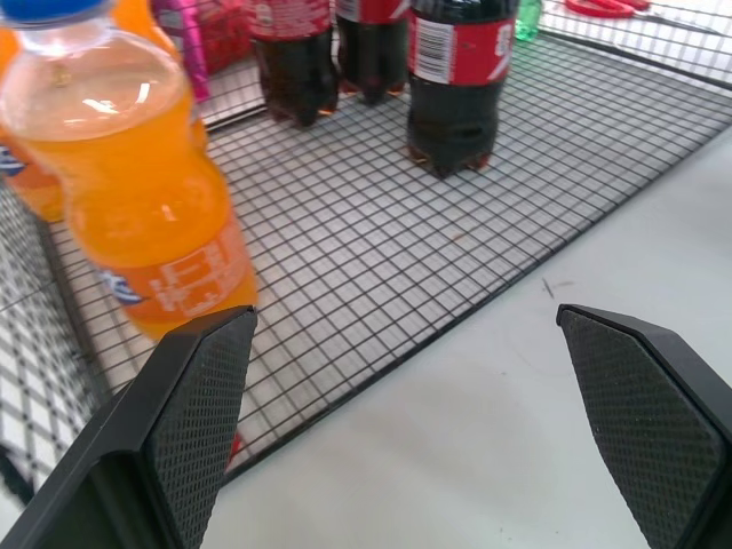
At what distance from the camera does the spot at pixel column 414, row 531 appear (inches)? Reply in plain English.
About 6.4 in from the camera.
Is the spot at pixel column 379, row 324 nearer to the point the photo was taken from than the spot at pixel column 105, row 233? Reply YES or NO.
NO
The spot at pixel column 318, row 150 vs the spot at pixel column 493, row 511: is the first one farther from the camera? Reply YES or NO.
YES
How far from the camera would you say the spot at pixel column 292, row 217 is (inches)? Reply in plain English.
Roughly 11.4 in from the viewpoint.
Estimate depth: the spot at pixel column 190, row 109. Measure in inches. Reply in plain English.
6.5 in, roughly.
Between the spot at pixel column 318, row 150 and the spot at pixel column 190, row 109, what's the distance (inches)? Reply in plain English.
7.2 in
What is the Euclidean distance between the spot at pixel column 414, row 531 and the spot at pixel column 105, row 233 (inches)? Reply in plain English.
6.2 in or so.
